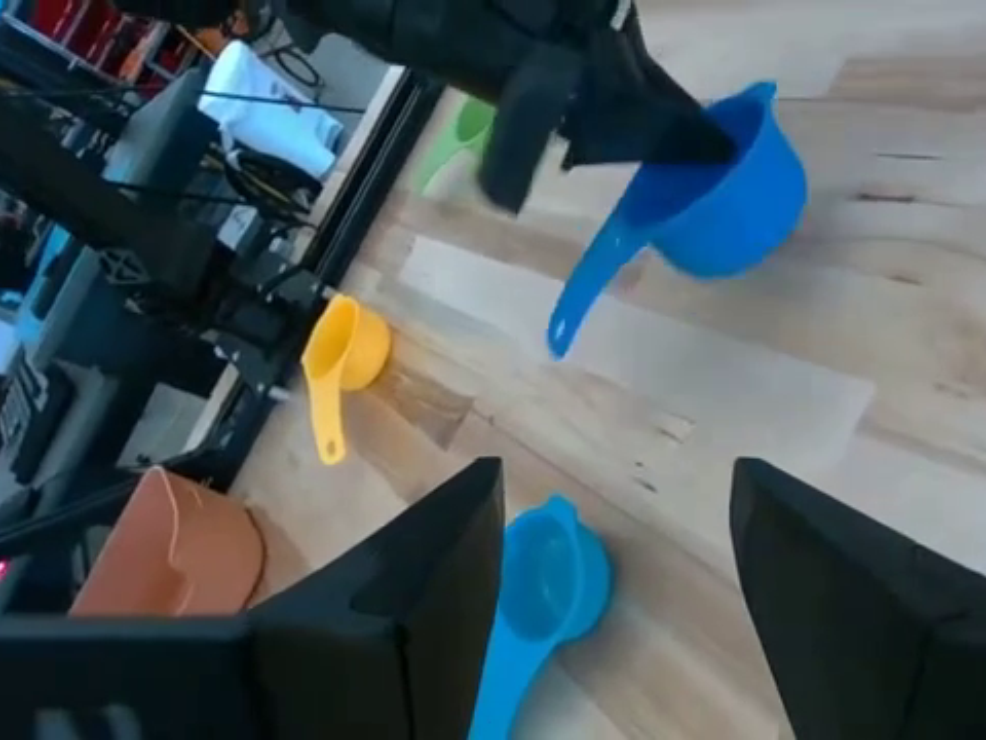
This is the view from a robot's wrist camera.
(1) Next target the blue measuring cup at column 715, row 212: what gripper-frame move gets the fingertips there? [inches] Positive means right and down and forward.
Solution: 2.1, -0.9, 7.0
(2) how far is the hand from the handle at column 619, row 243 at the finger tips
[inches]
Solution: 7.9
